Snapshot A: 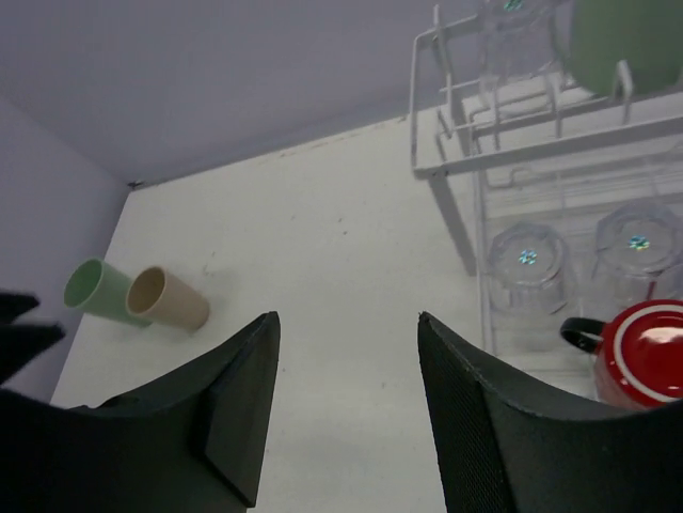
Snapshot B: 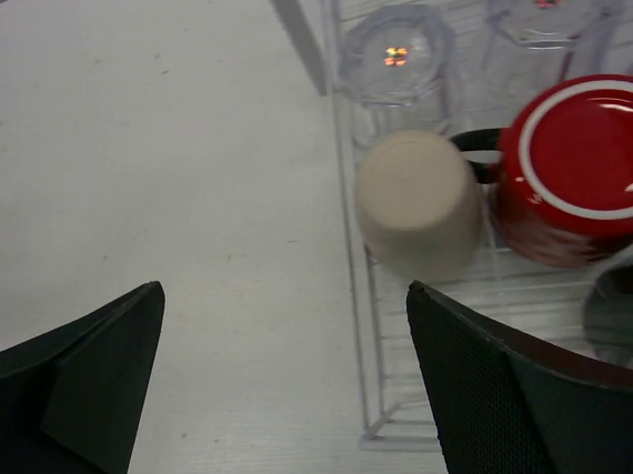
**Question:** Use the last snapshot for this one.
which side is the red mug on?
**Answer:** right

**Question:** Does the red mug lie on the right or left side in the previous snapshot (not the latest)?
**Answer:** right

